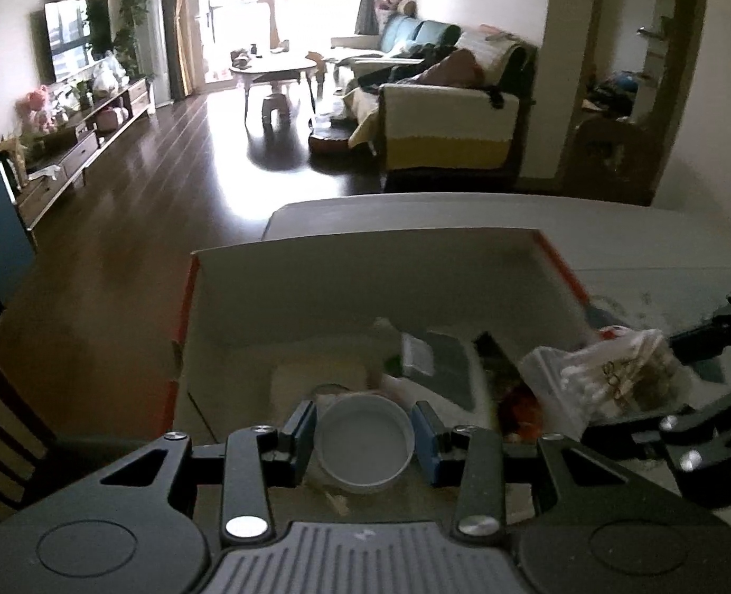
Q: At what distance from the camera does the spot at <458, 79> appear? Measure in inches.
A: 69 in.
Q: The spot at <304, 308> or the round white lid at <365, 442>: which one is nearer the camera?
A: The round white lid at <365, 442>.
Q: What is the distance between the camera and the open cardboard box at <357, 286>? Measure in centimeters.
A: 32 cm.
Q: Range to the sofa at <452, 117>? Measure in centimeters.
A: 175 cm.
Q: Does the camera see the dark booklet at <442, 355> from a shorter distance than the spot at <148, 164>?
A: Yes.
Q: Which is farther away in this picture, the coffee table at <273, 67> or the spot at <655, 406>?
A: The coffee table at <273, 67>.
